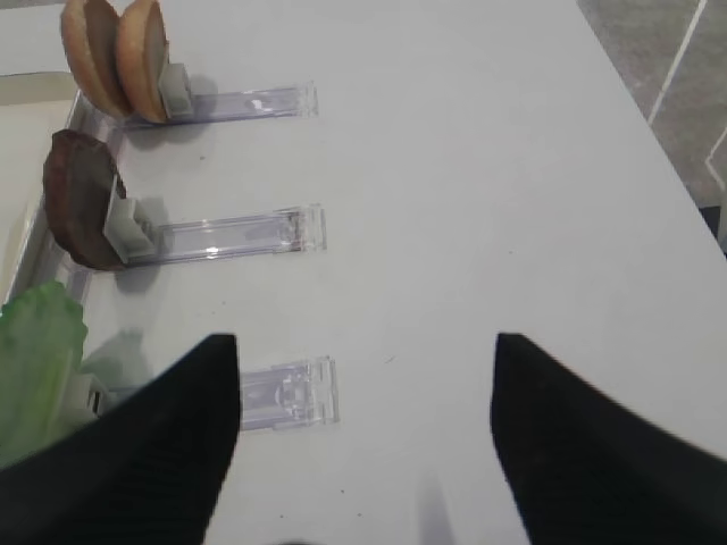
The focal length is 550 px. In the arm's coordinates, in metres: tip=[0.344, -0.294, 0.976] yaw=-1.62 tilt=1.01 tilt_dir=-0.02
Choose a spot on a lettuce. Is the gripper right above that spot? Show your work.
Lettuce: at (40, 363)
Spot straight below the gripper: (385, 537)
Offset right in the image ≈ -0.168 m
Offset up in the image ≈ 0.069 m
Image right, in the arm's axes = (cos(yaw), sin(yaw)) = (cos(-1.62), sin(-1.62)) = (-0.049, -0.999)
Image up, in the arm's axes = (-sin(yaw), cos(yaw)) = (0.999, -0.049)
Move = offset right × image right + offset up × image up = -0.168 × (-0.049, -0.999) + 0.069 × (0.999, -0.049) = (0.077, 0.164) m
Target = tip + move = (0.344, -0.294) + (0.077, 0.164) = (0.421, -0.130) m
Length of the move = √(0.077² + 0.164²) = 0.181 m
Lined up (within 0.02 m)? 0.181 ≥ 0.02, so no
